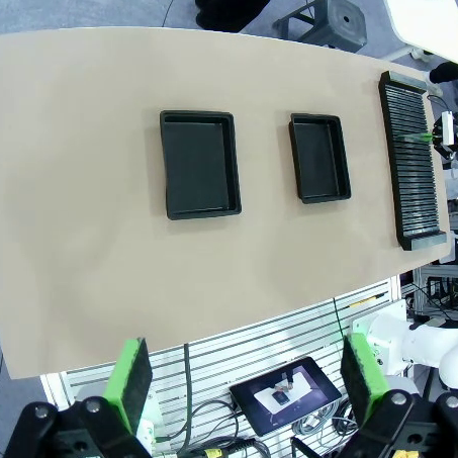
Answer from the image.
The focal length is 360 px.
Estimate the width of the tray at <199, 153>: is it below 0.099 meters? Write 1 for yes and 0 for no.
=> 0
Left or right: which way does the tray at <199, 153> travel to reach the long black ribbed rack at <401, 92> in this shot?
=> right
